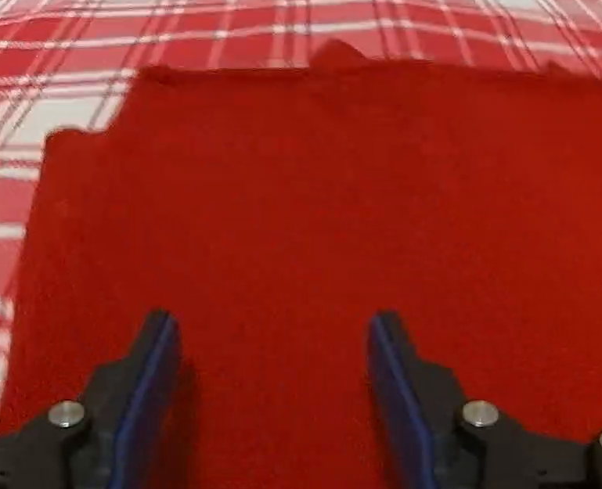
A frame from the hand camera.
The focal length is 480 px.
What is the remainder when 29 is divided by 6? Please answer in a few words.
The remainder is five.
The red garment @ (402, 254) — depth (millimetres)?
164
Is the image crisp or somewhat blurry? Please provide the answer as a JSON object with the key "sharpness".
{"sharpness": "somewhat blurry"}
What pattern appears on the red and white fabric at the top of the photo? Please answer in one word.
Plaid
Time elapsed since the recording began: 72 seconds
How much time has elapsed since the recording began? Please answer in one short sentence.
The elapsed time is 72 seconds.
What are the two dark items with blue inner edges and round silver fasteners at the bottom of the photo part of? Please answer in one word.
Gripper
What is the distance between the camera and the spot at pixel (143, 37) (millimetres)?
279
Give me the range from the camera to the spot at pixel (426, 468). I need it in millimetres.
72
